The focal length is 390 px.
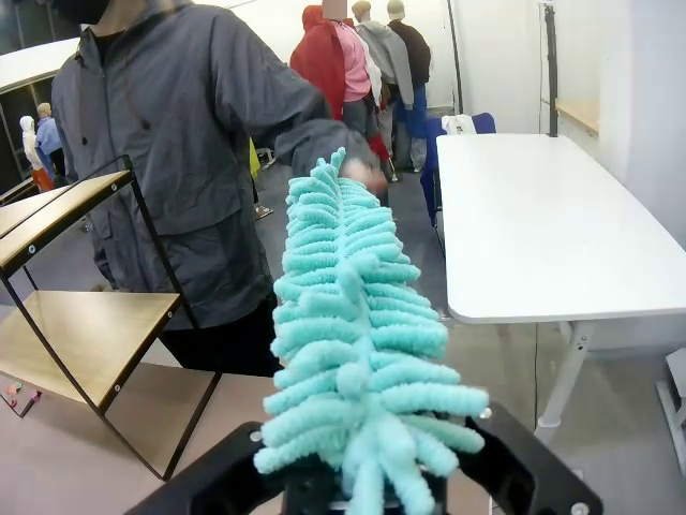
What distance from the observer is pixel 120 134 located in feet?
1.775

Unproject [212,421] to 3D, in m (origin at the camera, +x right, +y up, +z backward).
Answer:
(-0.185, -0.220, -0.498)

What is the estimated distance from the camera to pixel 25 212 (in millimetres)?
358

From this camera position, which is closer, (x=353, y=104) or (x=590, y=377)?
(x=590, y=377)

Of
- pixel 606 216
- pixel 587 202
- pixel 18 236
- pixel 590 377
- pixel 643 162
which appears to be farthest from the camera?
pixel 590 377

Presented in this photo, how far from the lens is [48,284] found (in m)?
2.667

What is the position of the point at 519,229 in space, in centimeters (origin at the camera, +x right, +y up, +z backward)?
(39.6, 8.4, -80.5)

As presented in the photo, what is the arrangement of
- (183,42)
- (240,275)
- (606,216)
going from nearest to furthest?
(183,42) < (240,275) < (606,216)

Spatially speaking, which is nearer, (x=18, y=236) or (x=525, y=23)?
(x=18, y=236)

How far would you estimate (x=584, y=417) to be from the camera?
1113mm

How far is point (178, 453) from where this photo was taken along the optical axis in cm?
44.9

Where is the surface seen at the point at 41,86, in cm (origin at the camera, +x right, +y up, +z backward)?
(-518.1, 308.6, -462.8)

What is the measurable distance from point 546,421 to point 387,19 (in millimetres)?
3288

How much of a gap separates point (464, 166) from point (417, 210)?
5.135ft

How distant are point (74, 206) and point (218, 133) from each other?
33.0 cm

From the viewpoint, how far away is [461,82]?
3007mm

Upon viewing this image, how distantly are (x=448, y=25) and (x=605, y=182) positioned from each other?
255.3cm

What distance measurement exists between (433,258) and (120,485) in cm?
199.0

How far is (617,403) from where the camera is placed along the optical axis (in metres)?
1.111

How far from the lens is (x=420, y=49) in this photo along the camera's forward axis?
273.1 cm

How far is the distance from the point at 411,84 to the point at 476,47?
0.718m

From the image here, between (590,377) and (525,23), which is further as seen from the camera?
(525,23)

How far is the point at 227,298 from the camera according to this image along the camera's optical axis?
0.720 m
